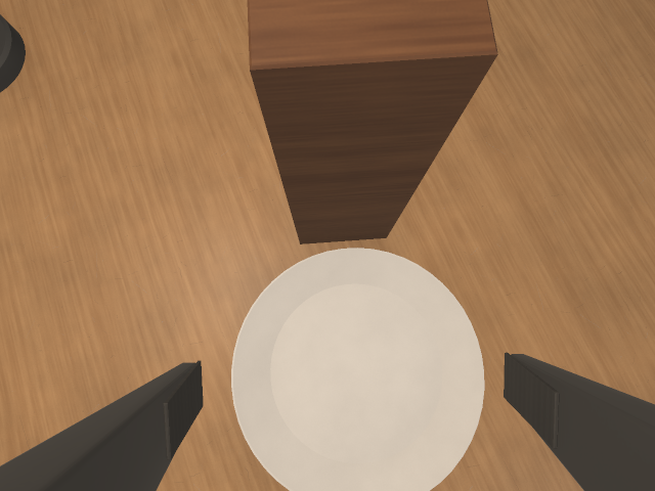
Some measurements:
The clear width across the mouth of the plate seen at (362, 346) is 185 millimetres.
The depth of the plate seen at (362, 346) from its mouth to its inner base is 15 millimetres.
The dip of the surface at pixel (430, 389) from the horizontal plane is 0 degrees.
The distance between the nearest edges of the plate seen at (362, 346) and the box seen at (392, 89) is 10 millimetres.
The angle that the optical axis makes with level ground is 77 degrees.
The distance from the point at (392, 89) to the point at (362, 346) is 227 millimetres.
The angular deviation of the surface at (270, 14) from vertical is 90 degrees.
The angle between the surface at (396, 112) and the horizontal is 90 degrees.
